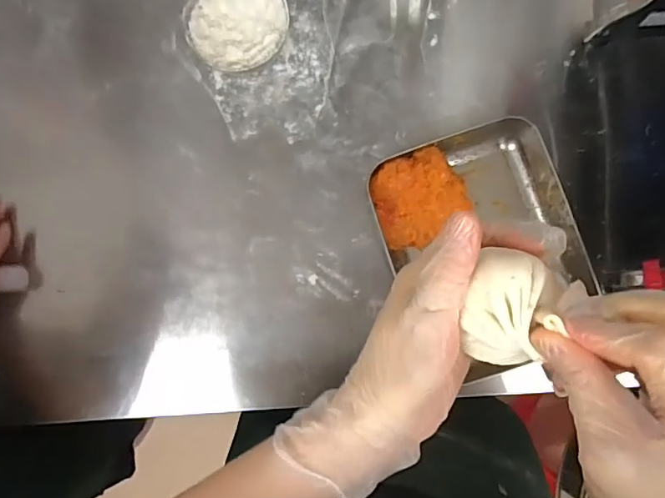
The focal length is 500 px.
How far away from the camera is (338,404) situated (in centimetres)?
25.5

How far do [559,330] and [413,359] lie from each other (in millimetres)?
68

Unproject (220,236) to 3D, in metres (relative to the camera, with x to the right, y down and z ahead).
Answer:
(-0.129, -0.014, 0.588)

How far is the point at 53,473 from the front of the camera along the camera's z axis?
74.5 centimetres

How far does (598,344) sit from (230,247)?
0.444 metres

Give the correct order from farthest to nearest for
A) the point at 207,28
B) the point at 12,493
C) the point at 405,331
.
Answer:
the point at 12,493, the point at 207,28, the point at 405,331

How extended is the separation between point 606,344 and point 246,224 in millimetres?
441

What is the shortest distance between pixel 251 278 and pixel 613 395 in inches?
16.91

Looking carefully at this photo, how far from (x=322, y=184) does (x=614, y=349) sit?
0.418 metres

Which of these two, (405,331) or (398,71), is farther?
(398,71)

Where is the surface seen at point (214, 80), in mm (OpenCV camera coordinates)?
(-137, -196, 595)

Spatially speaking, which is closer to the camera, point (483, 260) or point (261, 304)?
point (483, 260)

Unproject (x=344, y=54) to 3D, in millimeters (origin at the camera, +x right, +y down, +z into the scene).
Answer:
(14, -225, 586)

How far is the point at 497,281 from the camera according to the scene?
234 mm

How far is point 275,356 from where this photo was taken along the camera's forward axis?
568 millimetres

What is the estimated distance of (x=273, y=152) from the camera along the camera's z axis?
587mm

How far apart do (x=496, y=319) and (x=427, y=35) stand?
0.447 meters

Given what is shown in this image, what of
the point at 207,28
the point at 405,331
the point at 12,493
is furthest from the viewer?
the point at 12,493

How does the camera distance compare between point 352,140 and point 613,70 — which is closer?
point 352,140

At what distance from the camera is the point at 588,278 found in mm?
520

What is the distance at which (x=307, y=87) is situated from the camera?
0.589 m

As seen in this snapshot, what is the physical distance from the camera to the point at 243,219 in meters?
0.586

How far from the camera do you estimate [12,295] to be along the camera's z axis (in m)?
0.581
